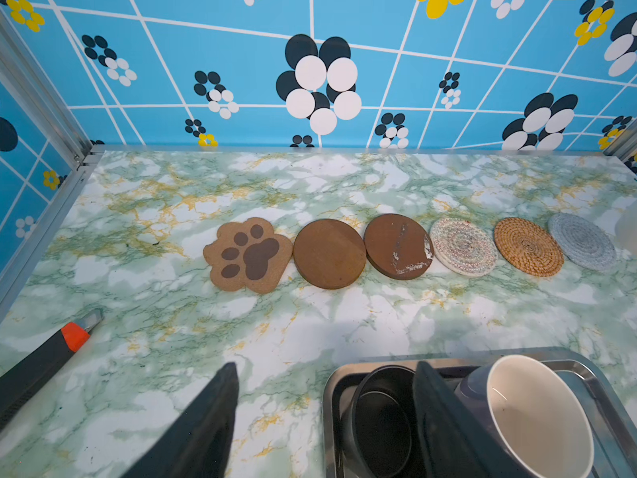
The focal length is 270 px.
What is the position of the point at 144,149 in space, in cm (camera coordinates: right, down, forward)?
(-33.8, -16.5, 51.8)

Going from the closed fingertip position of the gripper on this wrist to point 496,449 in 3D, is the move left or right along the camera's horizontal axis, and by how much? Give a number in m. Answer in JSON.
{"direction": "right", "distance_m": 0.038}

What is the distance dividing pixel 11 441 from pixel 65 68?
482 millimetres

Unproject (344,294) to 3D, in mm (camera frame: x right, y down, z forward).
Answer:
(38, 70, 378)

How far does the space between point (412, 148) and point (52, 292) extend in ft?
2.167

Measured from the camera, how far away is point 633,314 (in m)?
0.386

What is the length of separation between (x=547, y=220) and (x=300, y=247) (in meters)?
0.450

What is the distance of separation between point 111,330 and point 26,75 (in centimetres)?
40.5

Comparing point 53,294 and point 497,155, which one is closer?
point 53,294

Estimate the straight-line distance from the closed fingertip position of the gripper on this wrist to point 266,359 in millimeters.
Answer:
255

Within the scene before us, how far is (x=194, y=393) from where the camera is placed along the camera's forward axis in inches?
12.08

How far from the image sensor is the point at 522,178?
534 mm

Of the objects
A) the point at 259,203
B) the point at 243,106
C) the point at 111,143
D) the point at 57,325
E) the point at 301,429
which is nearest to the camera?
the point at 301,429

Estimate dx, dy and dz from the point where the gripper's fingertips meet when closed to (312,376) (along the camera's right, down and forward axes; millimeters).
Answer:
(-7, 104, 225)

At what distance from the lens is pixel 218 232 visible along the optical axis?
1.359ft

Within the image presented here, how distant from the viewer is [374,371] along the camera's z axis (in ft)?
0.779

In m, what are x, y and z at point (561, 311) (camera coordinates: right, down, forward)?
(0.349, 0.097, 0.382)

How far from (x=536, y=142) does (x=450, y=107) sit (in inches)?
10.29

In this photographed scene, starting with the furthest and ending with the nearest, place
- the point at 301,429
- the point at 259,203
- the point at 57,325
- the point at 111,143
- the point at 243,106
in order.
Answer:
the point at 111,143, the point at 243,106, the point at 259,203, the point at 57,325, the point at 301,429

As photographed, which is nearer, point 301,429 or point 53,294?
point 301,429

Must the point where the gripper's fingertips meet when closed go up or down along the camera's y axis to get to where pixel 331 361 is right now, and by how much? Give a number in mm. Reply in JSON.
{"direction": "down", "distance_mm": 91}

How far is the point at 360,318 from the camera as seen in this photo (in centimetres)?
36.1

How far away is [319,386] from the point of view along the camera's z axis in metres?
0.317

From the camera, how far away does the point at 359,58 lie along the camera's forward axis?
0.450m

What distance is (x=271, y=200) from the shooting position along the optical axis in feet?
1.516

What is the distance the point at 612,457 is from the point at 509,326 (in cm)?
14.2

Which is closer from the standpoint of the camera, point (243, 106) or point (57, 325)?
point (57, 325)
